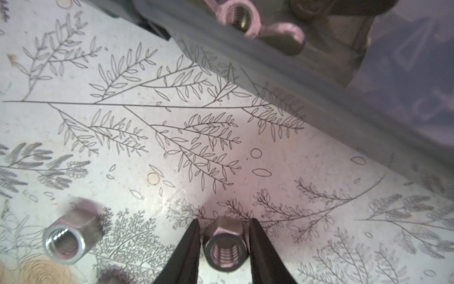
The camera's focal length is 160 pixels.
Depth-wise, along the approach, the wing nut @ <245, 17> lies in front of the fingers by 2.2 cm.
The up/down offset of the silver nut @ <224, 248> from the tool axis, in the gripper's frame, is 1.0 cm down.
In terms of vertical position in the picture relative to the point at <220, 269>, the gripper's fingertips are further up.
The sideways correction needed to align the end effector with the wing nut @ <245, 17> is 0.8 cm to the right.
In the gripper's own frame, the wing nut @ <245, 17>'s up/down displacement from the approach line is 10.1 cm up.
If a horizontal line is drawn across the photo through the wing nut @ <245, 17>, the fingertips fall below it.
